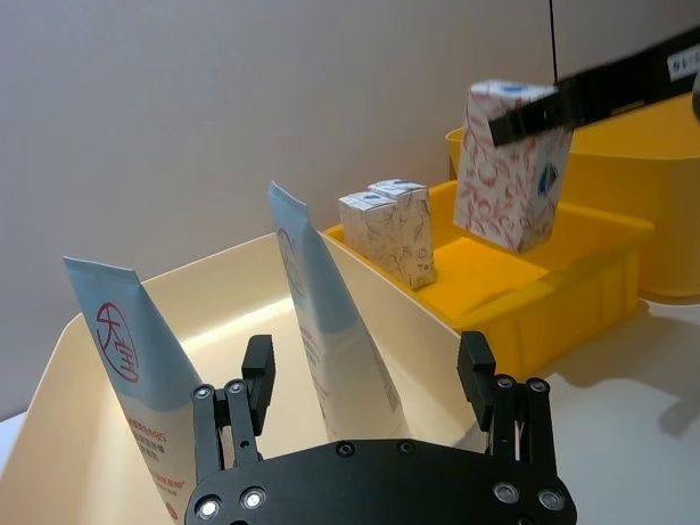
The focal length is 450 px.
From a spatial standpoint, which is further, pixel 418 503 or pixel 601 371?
pixel 601 371

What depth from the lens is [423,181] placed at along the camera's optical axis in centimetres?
53.7

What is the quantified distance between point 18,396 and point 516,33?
26.07 inches

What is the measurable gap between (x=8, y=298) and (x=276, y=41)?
1.135 ft

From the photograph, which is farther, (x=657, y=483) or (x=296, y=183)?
(x=296, y=183)

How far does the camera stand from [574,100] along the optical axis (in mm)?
206

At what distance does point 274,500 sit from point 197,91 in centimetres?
39.8

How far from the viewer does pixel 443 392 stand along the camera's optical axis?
294 mm

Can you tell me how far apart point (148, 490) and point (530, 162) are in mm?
331

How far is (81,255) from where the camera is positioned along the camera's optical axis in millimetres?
421

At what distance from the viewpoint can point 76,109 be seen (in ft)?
1.271

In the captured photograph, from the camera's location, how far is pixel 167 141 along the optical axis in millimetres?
421

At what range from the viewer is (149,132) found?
41.3cm

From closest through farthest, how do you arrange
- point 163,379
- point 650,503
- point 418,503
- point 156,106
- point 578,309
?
1. point 418,503
2. point 163,379
3. point 650,503
4. point 578,309
5. point 156,106

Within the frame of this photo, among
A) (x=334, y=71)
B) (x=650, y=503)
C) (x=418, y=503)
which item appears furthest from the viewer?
(x=334, y=71)

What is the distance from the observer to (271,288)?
1.602ft

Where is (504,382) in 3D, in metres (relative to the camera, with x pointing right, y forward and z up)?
(0.054, 0.155, -0.042)

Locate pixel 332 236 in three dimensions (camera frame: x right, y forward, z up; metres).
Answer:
(-0.017, 0.455, 0.026)

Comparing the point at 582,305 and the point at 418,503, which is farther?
the point at 582,305

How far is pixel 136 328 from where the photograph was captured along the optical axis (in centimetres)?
17.6

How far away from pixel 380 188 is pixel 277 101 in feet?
0.447

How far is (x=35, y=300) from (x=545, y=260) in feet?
1.571

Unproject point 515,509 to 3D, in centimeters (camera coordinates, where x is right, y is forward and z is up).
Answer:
(3.9, 10.5, -5.9)
